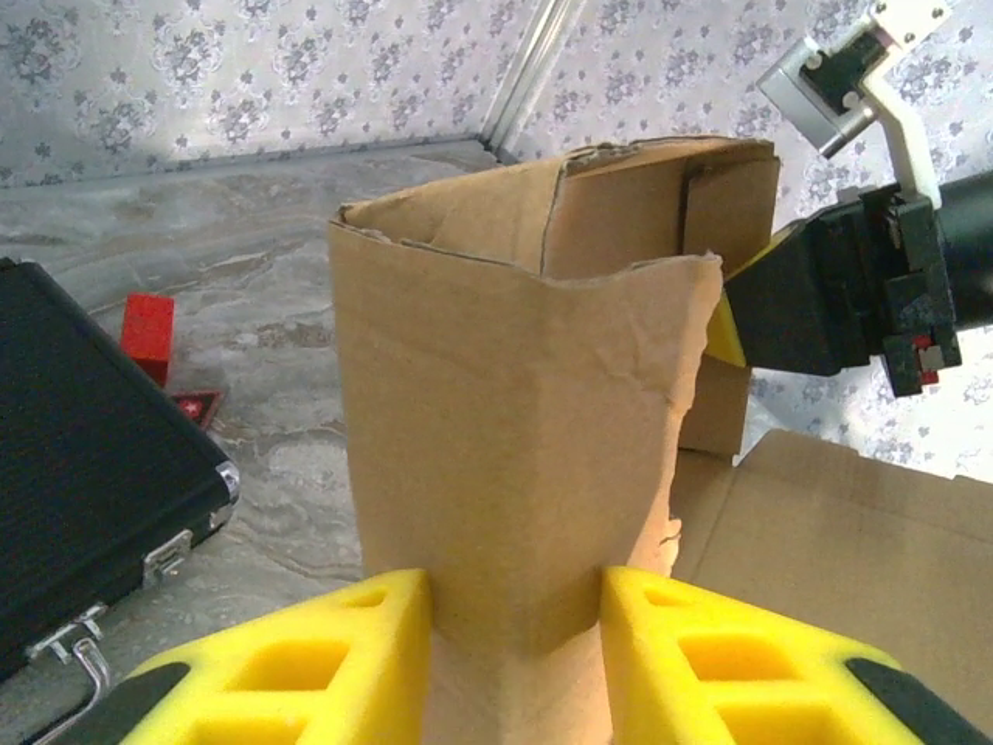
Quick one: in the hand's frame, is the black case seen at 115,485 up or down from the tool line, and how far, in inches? You'd move 4.4in down.
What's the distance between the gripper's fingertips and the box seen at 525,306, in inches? The gap is 1.9in.
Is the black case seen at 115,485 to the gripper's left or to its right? Left, no doubt.
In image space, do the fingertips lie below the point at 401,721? No.
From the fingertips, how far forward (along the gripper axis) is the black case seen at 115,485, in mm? Approx. 182mm.
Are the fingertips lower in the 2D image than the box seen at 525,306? Yes.
